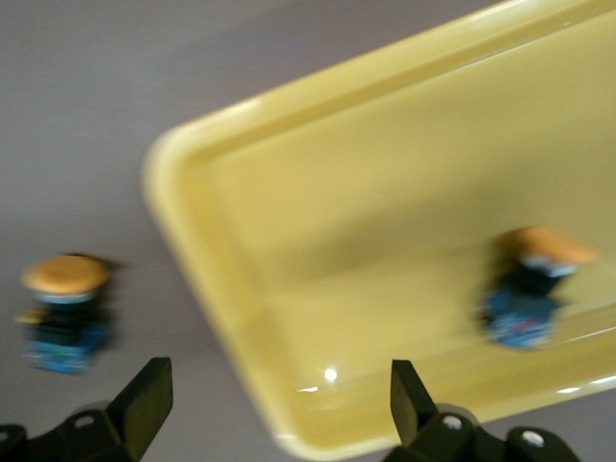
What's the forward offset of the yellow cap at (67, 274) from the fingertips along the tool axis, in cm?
7.8
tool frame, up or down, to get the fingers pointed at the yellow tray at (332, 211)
up
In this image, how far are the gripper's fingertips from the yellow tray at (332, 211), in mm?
113
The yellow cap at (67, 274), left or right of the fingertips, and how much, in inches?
5.7 left
